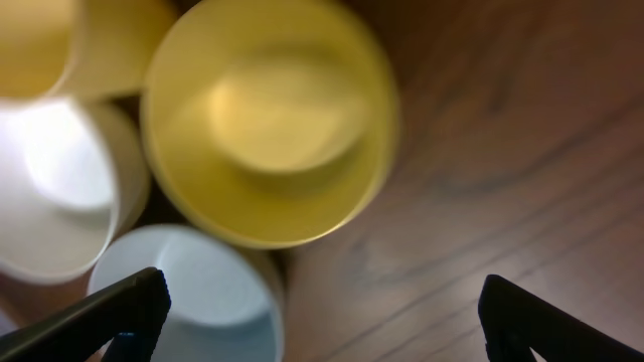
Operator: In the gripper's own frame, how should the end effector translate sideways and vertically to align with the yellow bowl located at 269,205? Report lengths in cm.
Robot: It's 3.0 centimeters left and 2.3 centimeters down.
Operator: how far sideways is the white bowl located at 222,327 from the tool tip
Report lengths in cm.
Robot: 7.0 centimeters left.
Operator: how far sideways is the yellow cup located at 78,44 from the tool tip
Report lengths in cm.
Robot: 8.7 centimeters left.
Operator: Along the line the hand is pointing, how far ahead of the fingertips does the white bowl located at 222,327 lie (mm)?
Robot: 96 millimeters forward.
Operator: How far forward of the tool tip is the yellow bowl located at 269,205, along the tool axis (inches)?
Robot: 3.8 inches along the approach axis.
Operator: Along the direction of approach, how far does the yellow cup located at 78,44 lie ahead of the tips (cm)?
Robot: About 5.4 centimeters.
